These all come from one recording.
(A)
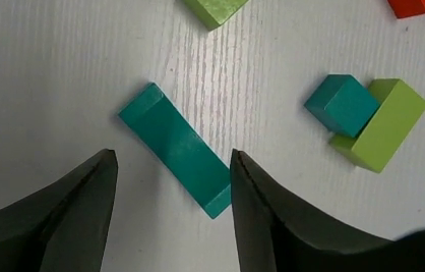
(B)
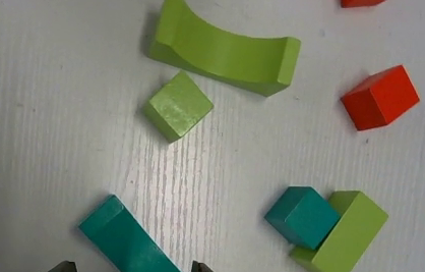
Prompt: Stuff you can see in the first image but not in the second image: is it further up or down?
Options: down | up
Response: down

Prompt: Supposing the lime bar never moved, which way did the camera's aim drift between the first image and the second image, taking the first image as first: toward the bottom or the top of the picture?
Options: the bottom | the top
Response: the top

